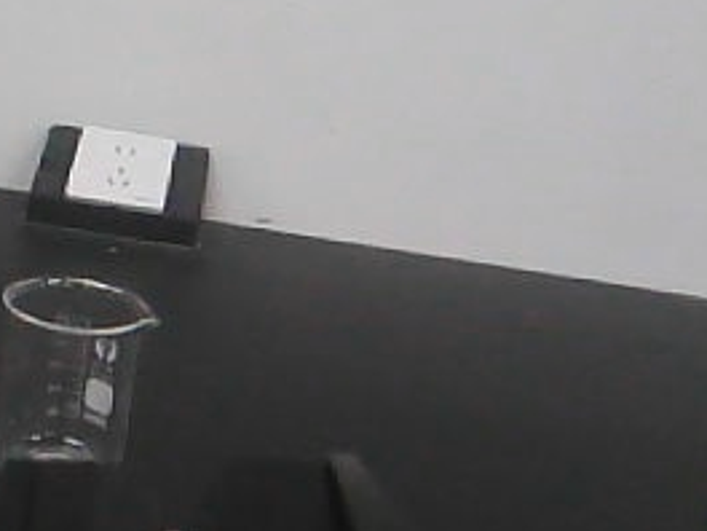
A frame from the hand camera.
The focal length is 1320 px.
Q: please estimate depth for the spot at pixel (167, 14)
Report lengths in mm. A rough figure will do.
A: 1144mm
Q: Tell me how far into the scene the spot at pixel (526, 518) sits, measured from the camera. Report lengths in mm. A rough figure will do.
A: 763mm
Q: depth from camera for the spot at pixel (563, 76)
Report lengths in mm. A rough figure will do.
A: 1175mm
